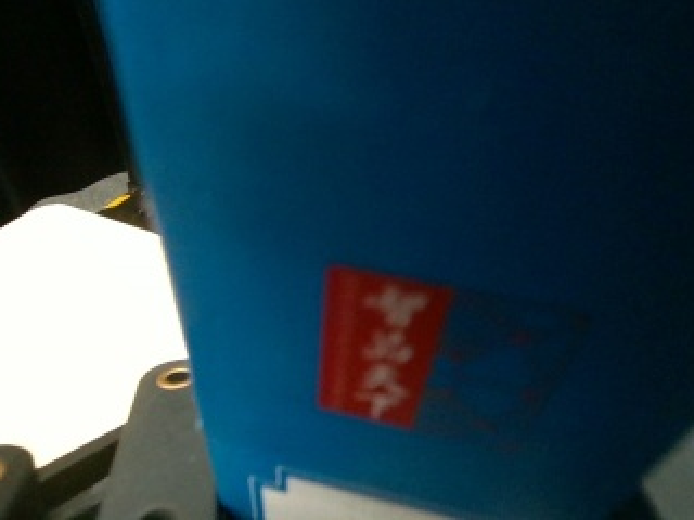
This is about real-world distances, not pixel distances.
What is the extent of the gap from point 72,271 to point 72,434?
15.3 centimetres

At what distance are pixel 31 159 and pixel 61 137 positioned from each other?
0.118m

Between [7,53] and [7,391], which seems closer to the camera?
[7,391]

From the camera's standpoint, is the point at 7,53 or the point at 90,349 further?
the point at 7,53

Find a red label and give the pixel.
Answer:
(382, 347)

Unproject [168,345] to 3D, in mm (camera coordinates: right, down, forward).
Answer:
(-121, 58, 313)

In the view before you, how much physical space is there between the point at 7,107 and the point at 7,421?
54.72 inches

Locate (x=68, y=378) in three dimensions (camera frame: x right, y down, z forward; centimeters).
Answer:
(-17.8, 7.6, 29.4)

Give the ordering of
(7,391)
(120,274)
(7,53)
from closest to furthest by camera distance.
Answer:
(7,391) → (120,274) → (7,53)

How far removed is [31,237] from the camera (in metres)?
0.406

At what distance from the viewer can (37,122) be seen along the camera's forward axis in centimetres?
139.5

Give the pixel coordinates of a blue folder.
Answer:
[478,217]

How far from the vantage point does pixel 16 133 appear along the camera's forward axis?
1.344 metres

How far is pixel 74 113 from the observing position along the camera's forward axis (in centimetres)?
148.6

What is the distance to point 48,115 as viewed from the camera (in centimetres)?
141.4

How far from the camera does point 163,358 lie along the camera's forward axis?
0.305 m

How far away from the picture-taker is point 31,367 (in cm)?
30.0

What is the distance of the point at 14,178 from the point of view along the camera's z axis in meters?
1.382

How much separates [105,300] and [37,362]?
64 millimetres
